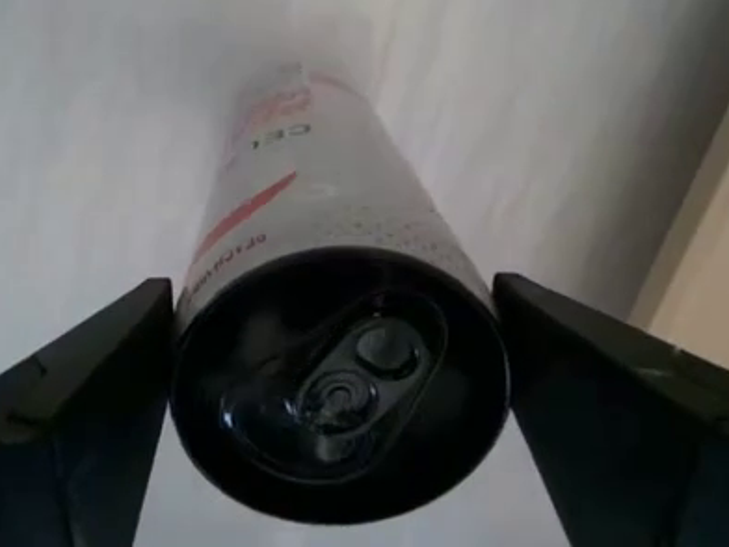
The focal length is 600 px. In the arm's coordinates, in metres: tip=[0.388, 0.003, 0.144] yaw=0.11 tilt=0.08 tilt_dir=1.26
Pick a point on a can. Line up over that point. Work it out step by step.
Can: pixel (341, 389)
Where the gripper would land: (338, 312)
Offset right in the picture ≈ -0.002 m
Offset up in the picture ≈ -0.006 m
Picture right, in the arm's axes = (cos(yaw), sin(yaw)) = (cos(0.11), sin(0.11)) = (0.994, 0.110)
Picture up, in the arm's axes = (-sin(yaw), cos(yaw)) = (-0.110, 0.994)
Move = offset right × picture right + offset up × picture up = -0.002 × (0.994, 0.110) + (-0.006) × (-0.110, 0.994) = (-0.001, -0.006) m
Goal = tip + move = (0.388, 0.003) + (-0.001, -0.006) = (0.387, -0.003) m
Distance to move = √((-0.001)² + (-0.006)²) = 0.006 m
Already lined up (within 0.02 m)? 0.006 < 0.02, so yes
